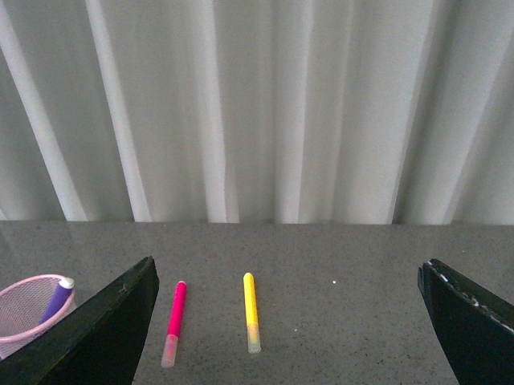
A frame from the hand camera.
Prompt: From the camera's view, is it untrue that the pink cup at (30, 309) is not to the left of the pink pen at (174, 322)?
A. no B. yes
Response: B

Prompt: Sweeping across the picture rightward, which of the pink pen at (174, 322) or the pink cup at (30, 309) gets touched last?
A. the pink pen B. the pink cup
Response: A

